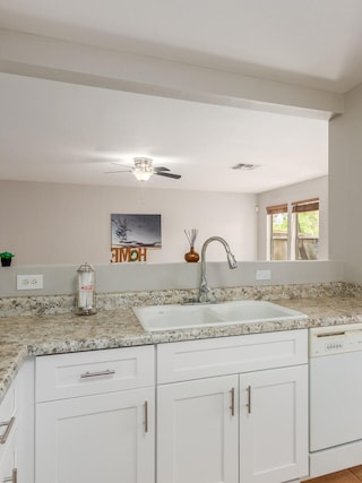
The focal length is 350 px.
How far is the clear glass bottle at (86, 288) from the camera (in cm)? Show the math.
Opposite edges: (85, 262), (85, 314)
True size ~ 27.3 cm
Size in the image = 314 - 262 = 52 px
Distance from the camera = focal length * true size / size in the image = 350 * 27.3 / 52 = 183.8 cm
